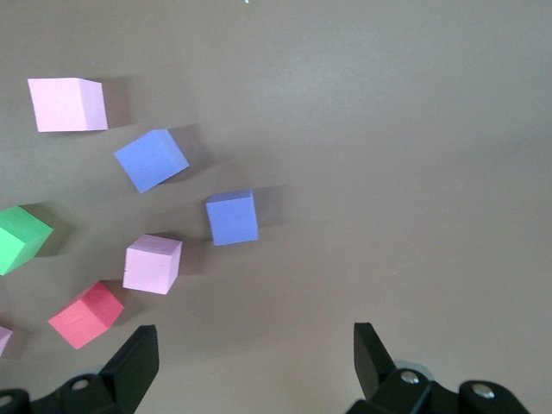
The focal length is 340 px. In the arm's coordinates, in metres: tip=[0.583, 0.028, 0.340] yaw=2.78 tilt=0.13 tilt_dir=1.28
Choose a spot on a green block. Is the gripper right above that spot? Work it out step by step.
Green block: pixel (23, 233)
Spot straight below the gripper: (266, 193)
Gap right in the picture ≈ -0.334 m
Gap up in the picture ≈ -0.041 m
Picture right, in the arm's axes = (cos(yaw), sin(yaw)) = (cos(2.78), sin(2.78)) = (-0.935, 0.354)
Picture up, in the arm's axes = (-sin(yaw), cos(yaw)) = (-0.354, -0.935)
Move = gap right · picture right + gap up · picture up = -0.334 · (-0.935, 0.354) + (-0.041) · (-0.354, -0.935) = (0.327, -0.080) m
Target = tip + move = (0.583, 0.028) + (0.327, -0.080) = (0.910, -0.052) m
Length of the move = √(0.327² + (-0.080)²) = 0.337 m
Lined up (within 0.02 m)? 0.337 ≥ 0.02, so no
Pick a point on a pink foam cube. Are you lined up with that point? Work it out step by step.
Pink foam cube: pixel (152, 265)
Spot straight below the gripper: (266, 193)
Gap right in the picture ≈ -0.157 m
Gap up in the picture ≈ -0.085 m
Picture right, in the arm's axes = (cos(yaw), sin(yaw)) = (cos(2.78), sin(2.78)) = (-0.935, 0.354)
Picture up, in the arm's axes = (-sin(yaw), cos(yaw)) = (-0.354, -0.935)
Move = gap right · picture right + gap up · picture up = -0.157 · (-0.935, 0.354) + (-0.085) · (-0.354, -0.935) = (0.177, 0.024) m
Target = tip + move = (0.583, 0.028) + (0.177, 0.024) = (0.760, 0.052) m
Length of the move = √(0.177² + 0.024²) = 0.179 m
Lined up (within 0.02 m)? 0.179 ≥ 0.02, so no
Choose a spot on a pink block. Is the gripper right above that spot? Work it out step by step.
Pink block: pixel (67, 103)
Spot straight below the gripper: (266, 193)
Gap right in the picture ≈ -0.237 m
Gap up in the picture ≈ 0.127 m
Picture right, in the arm's axes = (cos(yaw), sin(yaw)) = (cos(2.78), sin(2.78)) = (-0.935, 0.354)
Picture up, in the arm's axes = (-sin(yaw), cos(yaw)) = (-0.354, -0.935)
Move = gap right · picture right + gap up · picture up = -0.237 · (-0.935, 0.354) + 0.127 · (-0.354, -0.935) = (0.177, -0.203) m
Target = tip + move = (0.583, 0.028) + (0.177, -0.203) = (0.760, -0.175) m
Length of the move = √(0.177² + (-0.203)²) = 0.269 m
Lined up (within 0.02 m)? 0.269 ≥ 0.02, so no
